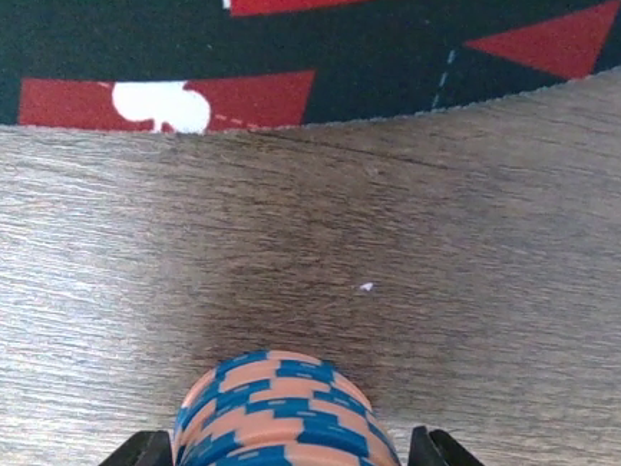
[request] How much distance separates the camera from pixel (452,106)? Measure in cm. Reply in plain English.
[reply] From where the picture was taken, pixel (452,106) is about 9.3 centimetres away.
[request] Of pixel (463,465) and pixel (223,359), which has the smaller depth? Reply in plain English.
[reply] In this photo, of pixel (463,465) and pixel (223,359), the one closer to the camera is pixel (463,465).
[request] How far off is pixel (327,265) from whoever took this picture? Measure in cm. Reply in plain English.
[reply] The z-distance from the camera to pixel (327,265) is 10.2 centimetres.
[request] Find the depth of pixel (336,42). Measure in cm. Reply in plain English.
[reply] From the viewpoint of this photo, pixel (336,42) is 8.9 centimetres away.
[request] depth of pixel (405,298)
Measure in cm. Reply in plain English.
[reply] The camera is separated from pixel (405,298) by 10.5 centimetres.
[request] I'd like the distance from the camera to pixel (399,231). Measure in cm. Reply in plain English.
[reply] Measured from the camera, pixel (399,231) is 10.1 centimetres away.
